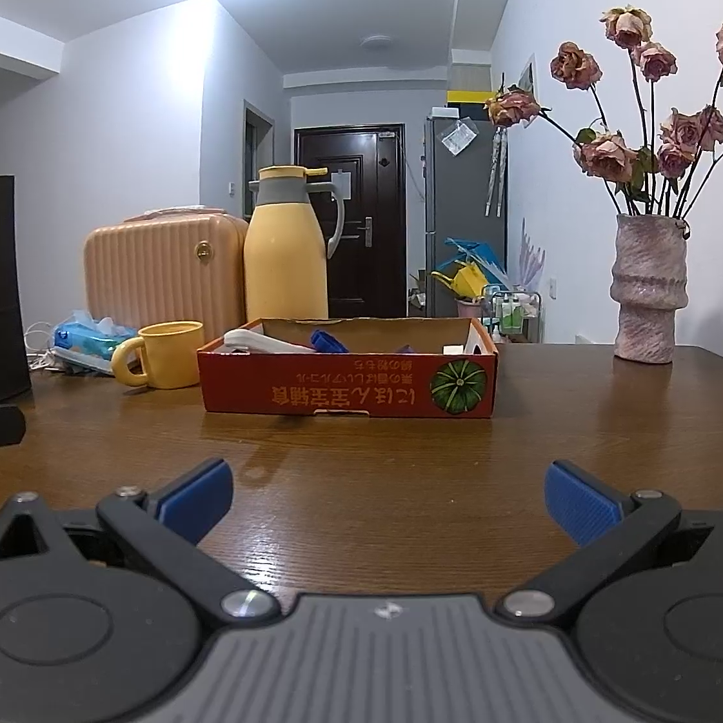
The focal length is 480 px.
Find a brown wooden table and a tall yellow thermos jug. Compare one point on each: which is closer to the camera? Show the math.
Brown wooden table: pixel (583, 433), depth ~ 45.5 cm
Tall yellow thermos jug: pixel (287, 246), depth ~ 73.4 cm
Depths: 45.5 < 73.4
Closer to the camera: brown wooden table
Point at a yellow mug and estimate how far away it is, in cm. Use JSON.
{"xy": [164, 354], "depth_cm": 59.3}
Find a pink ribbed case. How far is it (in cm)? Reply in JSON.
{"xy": [164, 272], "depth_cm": 73.5}
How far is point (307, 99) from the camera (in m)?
4.612
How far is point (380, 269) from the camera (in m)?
4.984
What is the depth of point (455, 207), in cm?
318.1
